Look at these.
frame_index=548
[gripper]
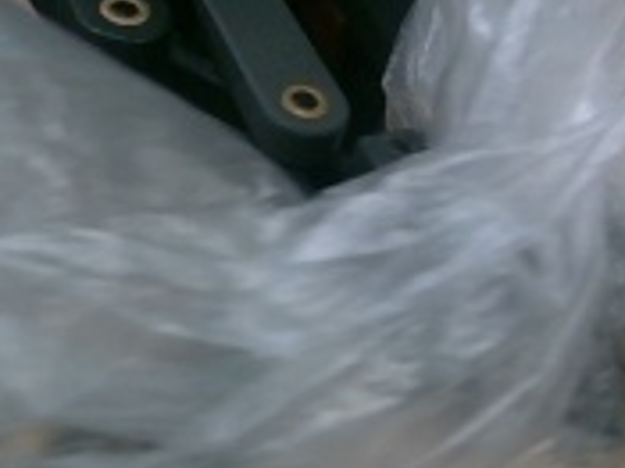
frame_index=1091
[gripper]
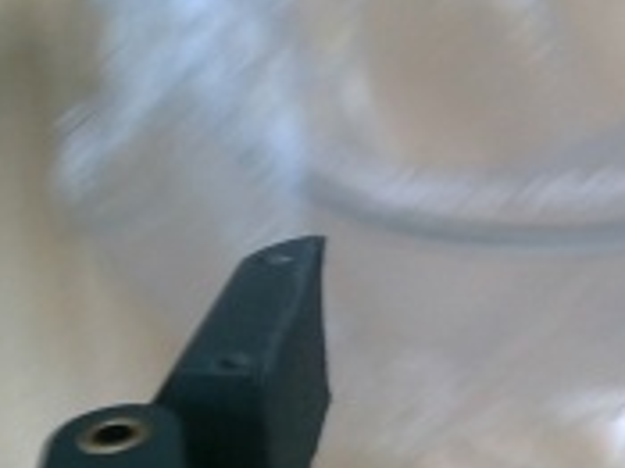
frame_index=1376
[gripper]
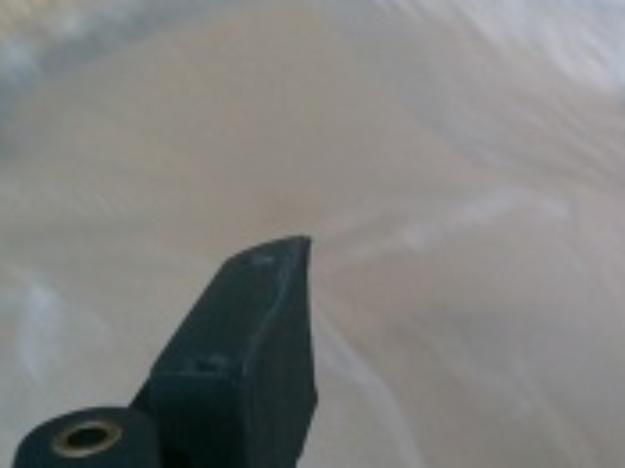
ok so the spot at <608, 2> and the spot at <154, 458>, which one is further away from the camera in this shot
the spot at <608, 2>
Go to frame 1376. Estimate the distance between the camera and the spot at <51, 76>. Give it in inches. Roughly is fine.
12 in
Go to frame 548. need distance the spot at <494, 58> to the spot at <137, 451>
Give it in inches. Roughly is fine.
2 in
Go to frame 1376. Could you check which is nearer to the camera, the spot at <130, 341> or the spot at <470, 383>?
the spot at <470, 383>
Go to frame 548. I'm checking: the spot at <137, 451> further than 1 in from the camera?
yes
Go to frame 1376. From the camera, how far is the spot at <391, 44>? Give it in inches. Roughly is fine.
10 in
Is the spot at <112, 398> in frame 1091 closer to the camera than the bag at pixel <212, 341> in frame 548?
no
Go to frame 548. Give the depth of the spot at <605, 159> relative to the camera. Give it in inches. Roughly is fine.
3 in
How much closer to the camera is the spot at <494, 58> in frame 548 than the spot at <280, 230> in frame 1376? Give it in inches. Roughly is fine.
7 in
